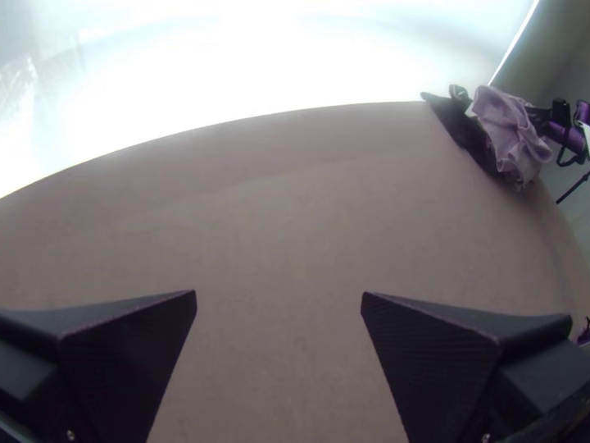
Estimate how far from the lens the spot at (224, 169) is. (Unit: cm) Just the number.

34.5

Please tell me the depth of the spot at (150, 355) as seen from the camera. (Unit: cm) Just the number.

6.8

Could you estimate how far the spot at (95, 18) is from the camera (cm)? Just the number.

24.6

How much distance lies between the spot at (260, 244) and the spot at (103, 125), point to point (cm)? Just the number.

37.0

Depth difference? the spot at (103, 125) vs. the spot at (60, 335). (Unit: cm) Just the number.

36.0

